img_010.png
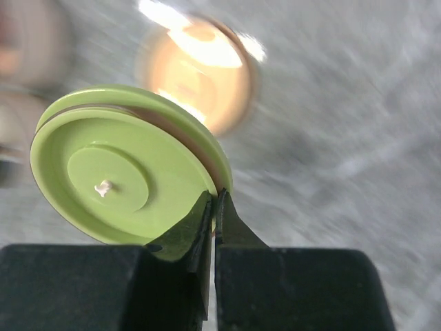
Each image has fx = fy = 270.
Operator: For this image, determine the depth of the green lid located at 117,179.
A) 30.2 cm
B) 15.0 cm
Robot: B
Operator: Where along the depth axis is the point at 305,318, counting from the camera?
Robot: 2.9 cm
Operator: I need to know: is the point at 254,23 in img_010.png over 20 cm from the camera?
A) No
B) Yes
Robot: B
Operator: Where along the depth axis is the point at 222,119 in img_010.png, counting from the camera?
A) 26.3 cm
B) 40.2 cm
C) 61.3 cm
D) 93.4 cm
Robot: A
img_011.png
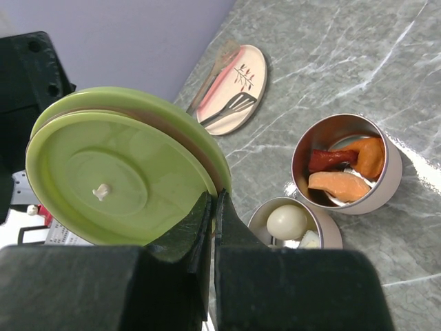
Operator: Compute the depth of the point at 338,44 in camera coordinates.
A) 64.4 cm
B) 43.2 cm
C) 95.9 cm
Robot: B
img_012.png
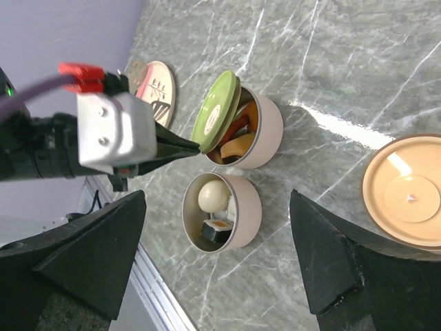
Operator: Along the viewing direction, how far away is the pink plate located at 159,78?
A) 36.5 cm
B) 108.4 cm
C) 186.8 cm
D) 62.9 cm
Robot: D
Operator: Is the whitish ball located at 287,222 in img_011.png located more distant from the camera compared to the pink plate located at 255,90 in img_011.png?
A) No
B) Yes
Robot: A
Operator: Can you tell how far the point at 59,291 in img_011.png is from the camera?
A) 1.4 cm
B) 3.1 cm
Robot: B
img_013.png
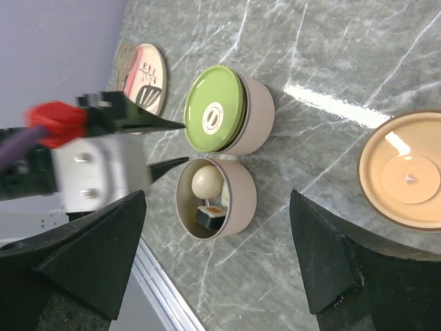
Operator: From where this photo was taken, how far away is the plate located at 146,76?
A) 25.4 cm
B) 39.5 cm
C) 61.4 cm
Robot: C
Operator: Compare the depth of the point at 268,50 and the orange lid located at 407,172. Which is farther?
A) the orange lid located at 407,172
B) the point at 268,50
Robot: B
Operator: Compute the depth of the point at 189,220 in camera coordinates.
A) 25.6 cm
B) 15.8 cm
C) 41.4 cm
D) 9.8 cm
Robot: C
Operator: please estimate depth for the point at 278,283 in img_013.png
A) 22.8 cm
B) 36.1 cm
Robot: B
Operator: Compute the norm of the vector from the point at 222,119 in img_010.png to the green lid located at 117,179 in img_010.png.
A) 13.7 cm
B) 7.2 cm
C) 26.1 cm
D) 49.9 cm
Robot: A
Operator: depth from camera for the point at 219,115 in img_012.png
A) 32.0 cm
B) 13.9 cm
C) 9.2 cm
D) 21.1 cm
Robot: A
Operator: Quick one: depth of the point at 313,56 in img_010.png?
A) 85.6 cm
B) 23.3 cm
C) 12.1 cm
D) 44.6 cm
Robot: B
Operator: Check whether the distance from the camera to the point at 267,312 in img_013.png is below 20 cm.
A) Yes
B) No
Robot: B
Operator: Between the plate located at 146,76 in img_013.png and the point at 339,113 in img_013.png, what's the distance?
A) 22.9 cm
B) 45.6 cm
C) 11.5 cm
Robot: B
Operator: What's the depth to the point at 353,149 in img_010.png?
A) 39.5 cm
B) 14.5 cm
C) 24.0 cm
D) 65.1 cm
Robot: C
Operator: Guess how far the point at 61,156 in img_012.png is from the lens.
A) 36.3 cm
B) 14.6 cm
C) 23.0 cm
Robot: C
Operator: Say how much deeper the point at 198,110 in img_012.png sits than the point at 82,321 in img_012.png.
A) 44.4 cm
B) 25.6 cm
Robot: A
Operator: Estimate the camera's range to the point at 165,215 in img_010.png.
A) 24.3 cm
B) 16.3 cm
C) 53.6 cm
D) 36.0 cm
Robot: B
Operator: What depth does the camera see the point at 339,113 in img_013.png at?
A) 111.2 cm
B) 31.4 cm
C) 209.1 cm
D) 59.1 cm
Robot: B
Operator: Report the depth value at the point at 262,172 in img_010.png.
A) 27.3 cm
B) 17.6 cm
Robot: A
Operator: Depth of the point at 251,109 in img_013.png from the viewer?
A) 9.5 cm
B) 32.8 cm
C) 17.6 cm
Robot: B
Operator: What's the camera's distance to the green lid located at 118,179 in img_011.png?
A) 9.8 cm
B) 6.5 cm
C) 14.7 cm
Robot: C
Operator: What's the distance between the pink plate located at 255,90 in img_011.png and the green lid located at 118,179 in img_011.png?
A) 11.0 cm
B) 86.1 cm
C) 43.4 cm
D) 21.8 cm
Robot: C
